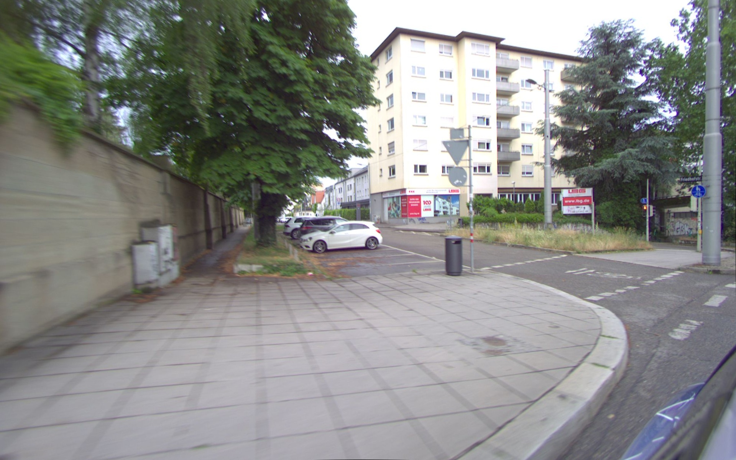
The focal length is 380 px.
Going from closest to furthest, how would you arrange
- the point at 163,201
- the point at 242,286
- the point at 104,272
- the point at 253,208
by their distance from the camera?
the point at 104,272, the point at 242,286, the point at 163,201, the point at 253,208

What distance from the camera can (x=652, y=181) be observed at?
3448 centimetres

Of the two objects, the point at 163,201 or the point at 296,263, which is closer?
the point at 163,201

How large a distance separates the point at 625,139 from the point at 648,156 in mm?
2430

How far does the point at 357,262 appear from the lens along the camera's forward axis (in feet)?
48.6

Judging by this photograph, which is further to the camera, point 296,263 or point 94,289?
point 296,263

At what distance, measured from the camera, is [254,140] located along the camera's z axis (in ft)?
42.2

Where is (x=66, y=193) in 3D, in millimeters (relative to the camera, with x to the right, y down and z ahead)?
(-4223, -448, 5412)

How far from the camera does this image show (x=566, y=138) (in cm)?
3798

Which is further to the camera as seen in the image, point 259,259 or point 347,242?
point 347,242

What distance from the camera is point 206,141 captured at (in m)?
14.2

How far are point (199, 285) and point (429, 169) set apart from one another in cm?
3793

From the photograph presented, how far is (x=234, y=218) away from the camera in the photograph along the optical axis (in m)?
44.4

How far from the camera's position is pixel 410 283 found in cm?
924

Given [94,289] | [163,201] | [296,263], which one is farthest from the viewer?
[296,263]

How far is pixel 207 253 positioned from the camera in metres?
17.3

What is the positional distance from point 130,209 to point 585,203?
3741 centimetres

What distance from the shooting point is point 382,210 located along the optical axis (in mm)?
50091

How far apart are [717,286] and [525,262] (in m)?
5.55

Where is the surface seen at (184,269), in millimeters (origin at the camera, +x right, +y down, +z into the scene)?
(-5710, 1351, 12185)

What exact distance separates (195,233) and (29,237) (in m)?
12.1

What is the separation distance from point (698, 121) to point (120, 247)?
40.5 metres

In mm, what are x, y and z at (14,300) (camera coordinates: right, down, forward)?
(-3775, 779, 4125)
